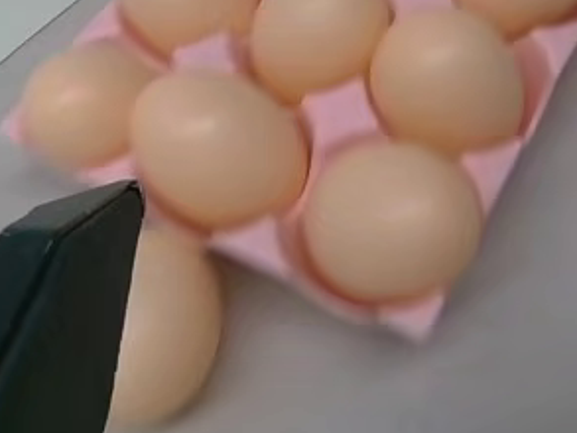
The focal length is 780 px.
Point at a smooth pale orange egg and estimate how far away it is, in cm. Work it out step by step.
Position in the image: (81, 93)
Edges: (59, 166), (105, 40)
Apparent size = √((105 − 59)² + (166 − 40)²) = 134 px
Actual size ≈ 3.6 cm
Depth = focal length × actual size / apparent size = 780 × 3.6 / 134 = 21.0 cm
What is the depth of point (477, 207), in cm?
17.4
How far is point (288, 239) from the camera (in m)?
0.185
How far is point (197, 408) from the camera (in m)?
0.182
